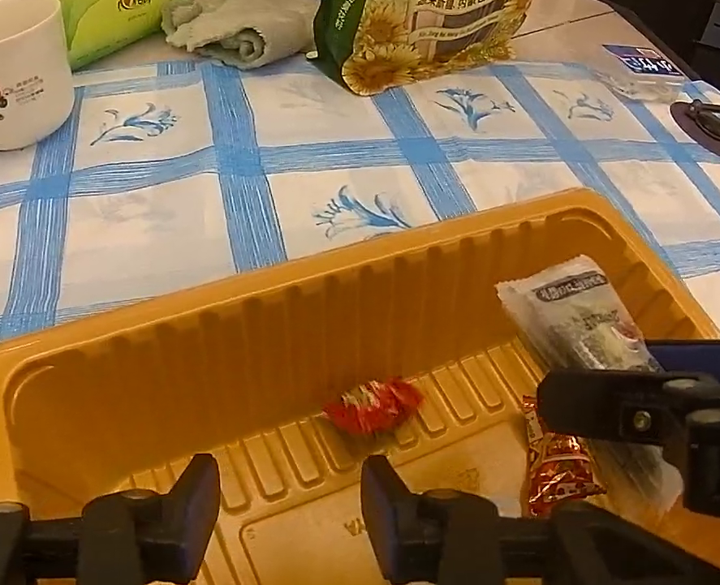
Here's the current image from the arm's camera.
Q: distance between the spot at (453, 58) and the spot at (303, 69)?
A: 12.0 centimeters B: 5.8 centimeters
A: 12.0 centimeters
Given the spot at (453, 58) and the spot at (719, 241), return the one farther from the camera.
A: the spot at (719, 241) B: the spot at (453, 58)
B: the spot at (453, 58)
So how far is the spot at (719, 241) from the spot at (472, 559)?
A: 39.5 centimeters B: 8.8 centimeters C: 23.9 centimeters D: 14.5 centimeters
A: 39.5 centimeters
